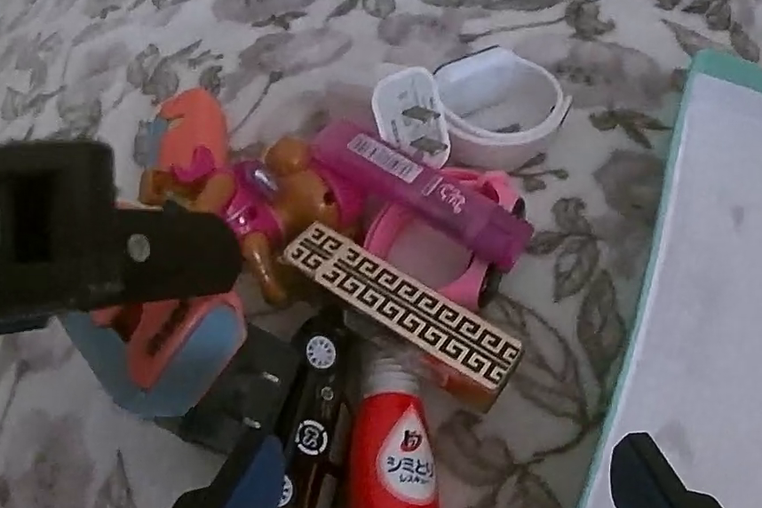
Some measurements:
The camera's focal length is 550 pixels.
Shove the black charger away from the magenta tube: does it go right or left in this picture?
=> left
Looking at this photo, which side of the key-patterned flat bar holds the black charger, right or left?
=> left
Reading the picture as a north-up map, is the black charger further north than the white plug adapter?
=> no
